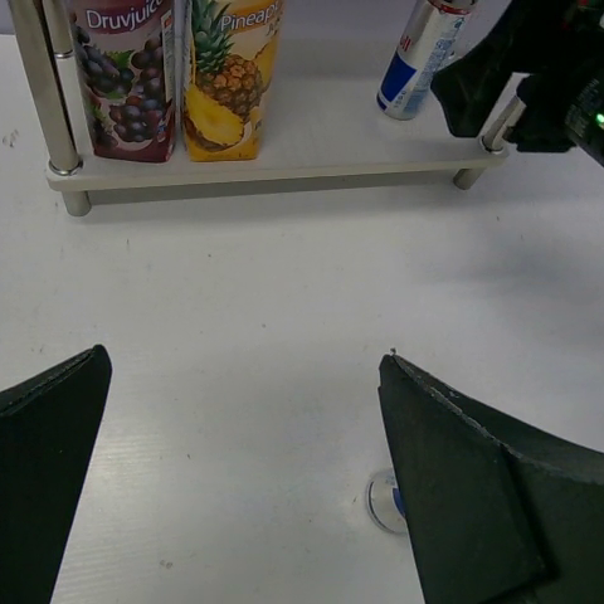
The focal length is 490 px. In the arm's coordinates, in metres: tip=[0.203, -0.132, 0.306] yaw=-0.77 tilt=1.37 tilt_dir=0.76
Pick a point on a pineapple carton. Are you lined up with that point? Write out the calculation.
Pineapple carton: pixel (232, 34)
Where the gripper would land, going straight down: (189, 487)
Gap right in the image ≈ -0.005 m, ignoring height (the point only appears right of the landing spot because of the viewpoint)
Gap up in the image ≈ 0.284 m
Image right, in the arm's axes = (cos(yaw), sin(yaw)) = (cos(-0.77), sin(-0.77)) = (0.718, -0.696)
Image up, in the arm's axes = (-sin(yaw), cos(yaw)) = (0.696, 0.718)
Move = gap right × image right + gap up × image up = -0.005 × (0.718, -0.696) + 0.284 × (0.696, 0.718) = (0.194, 0.207) m
New position = tip + move = (0.203, -0.132) + (0.194, 0.207) = (0.397, 0.075) m
Length of the move = √(0.194² + 0.207²) = 0.284 m
Lined up (within 0.02 m)? 0.284 ≥ 0.02, so no
